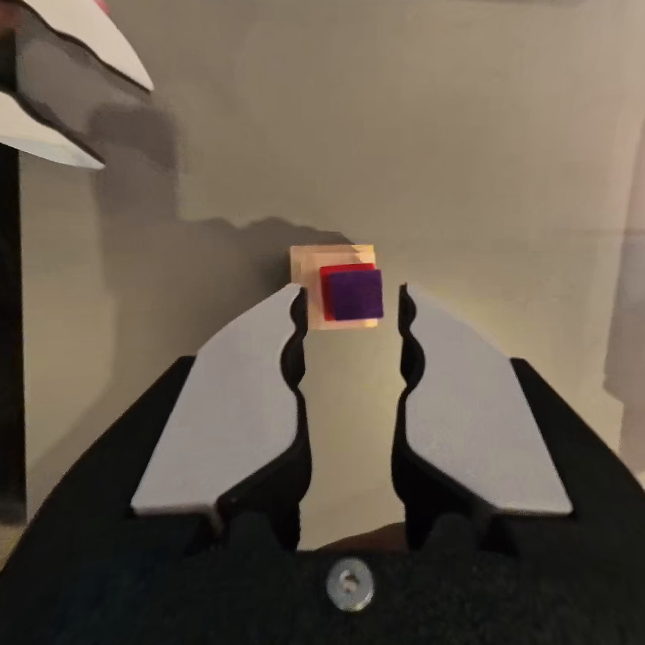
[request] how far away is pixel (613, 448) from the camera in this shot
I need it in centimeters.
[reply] 30.5
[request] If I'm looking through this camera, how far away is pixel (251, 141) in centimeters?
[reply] 27.3
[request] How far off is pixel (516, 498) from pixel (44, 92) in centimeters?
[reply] 34.7
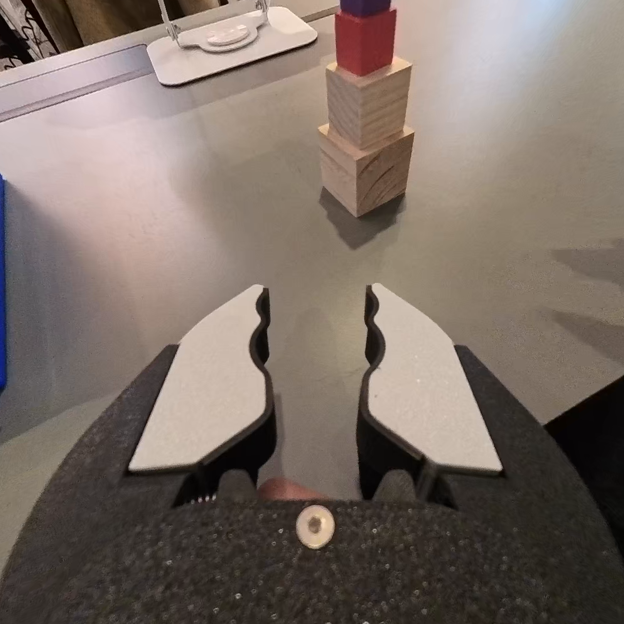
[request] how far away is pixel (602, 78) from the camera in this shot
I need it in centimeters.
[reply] 30.4
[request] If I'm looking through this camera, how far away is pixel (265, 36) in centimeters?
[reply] 44.5
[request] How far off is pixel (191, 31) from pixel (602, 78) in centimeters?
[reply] 54.5
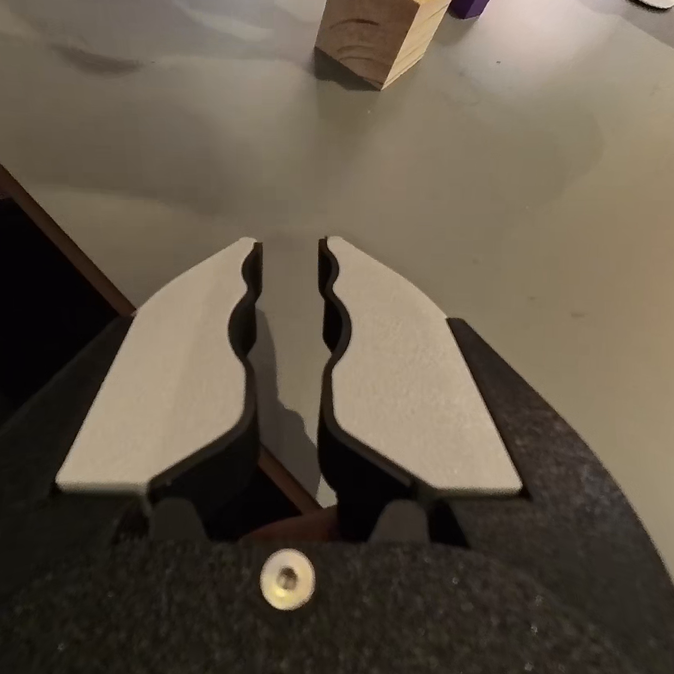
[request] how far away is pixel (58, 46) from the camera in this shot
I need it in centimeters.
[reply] 18.5
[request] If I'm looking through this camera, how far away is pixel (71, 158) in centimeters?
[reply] 16.7
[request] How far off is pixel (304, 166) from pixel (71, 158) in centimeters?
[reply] 10.4
